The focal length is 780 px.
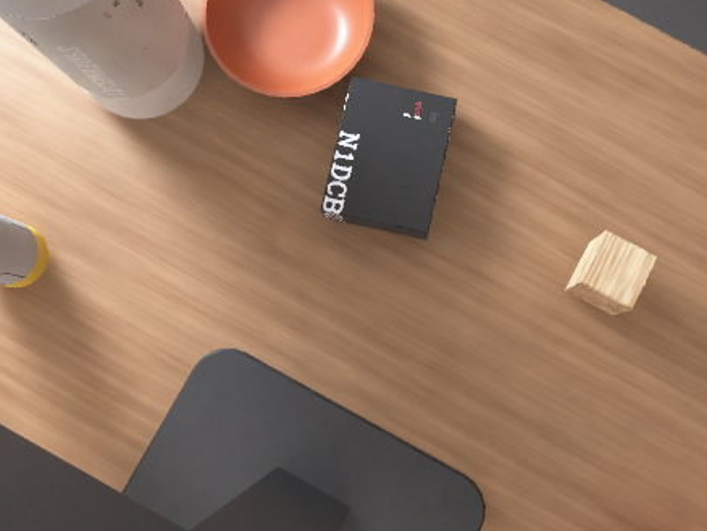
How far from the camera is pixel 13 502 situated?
319mm

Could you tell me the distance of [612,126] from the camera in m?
0.538

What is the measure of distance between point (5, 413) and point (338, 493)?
233mm

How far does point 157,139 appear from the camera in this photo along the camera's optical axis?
1.837 ft

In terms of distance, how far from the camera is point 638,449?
0.507m

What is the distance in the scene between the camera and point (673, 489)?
50.2cm

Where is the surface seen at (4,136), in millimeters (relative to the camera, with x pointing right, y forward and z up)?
(-244, 568, 90)

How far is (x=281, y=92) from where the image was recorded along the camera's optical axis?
526 mm

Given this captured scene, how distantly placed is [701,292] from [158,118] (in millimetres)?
397

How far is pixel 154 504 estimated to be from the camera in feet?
1.691

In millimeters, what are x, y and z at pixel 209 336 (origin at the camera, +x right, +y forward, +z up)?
(-98, 538, -49)

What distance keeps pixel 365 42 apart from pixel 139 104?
15.6 cm

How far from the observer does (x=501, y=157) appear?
541 mm

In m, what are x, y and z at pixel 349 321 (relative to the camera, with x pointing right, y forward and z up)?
(-0.003, 0.533, -0.039)

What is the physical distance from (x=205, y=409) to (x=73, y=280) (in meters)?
0.130

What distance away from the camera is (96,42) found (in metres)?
0.444
